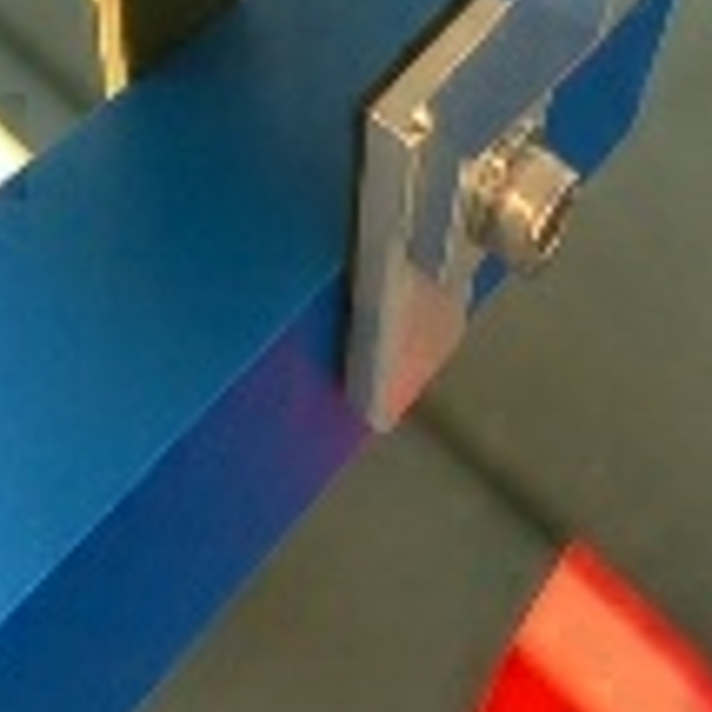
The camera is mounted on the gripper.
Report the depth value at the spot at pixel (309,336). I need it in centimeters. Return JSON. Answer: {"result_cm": 12.1}
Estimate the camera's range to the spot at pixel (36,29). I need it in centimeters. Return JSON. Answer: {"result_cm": 47.9}
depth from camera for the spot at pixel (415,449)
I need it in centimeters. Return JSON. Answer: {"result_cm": 41.6}
